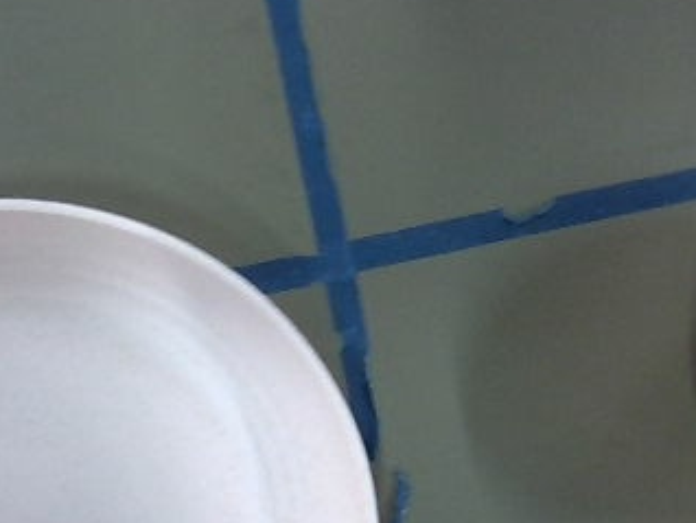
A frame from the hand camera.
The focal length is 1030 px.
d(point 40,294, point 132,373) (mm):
35
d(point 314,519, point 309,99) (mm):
124
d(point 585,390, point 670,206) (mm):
64
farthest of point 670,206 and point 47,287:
point 670,206
